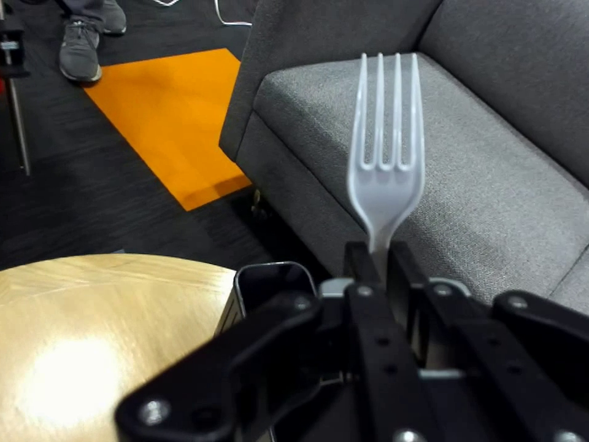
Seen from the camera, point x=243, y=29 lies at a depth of 2.01 metres.
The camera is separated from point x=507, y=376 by 0.09 metres.
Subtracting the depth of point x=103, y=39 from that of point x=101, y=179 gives -0.38 metres.
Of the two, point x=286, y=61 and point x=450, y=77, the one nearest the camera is point x=286, y=61.
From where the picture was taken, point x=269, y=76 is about 1.01 metres away.
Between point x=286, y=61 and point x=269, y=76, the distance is 0.07 metres.
